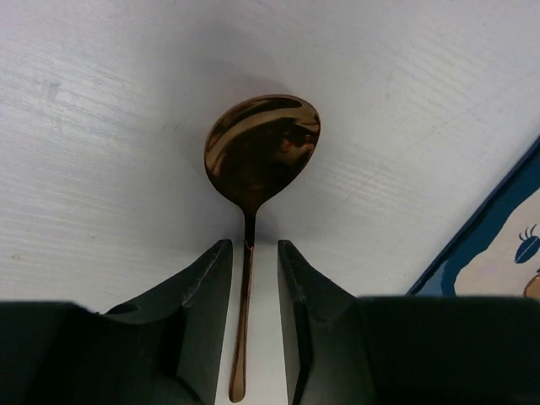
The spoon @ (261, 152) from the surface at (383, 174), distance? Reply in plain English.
It's about 5.7cm.
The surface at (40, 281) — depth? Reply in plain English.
It's about 14.0cm away.
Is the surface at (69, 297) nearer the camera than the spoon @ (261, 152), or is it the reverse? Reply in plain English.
Closer: the spoon @ (261, 152)
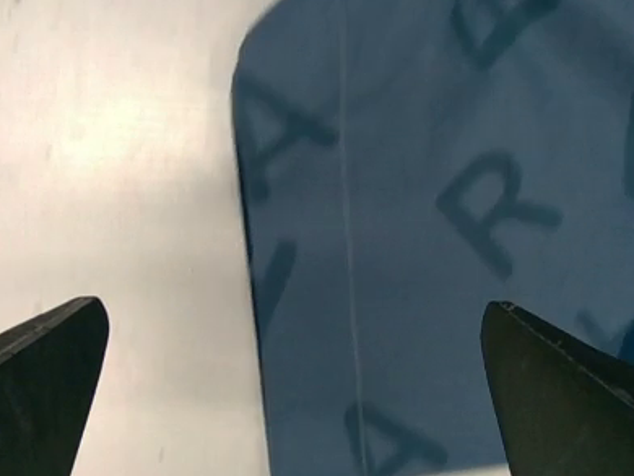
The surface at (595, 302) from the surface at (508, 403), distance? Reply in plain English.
It's about 22.5cm.
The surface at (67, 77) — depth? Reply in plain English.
It's about 28.7cm away.
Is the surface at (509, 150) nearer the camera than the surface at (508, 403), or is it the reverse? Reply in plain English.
Closer: the surface at (508, 403)
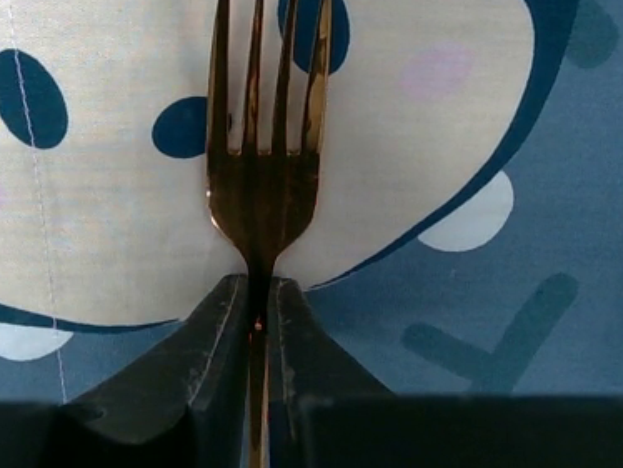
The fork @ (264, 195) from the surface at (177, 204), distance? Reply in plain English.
It's about 1.8cm.
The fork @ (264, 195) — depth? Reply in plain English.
It's about 13.3cm away.
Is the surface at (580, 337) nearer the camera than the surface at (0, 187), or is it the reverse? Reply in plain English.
Closer: the surface at (0, 187)
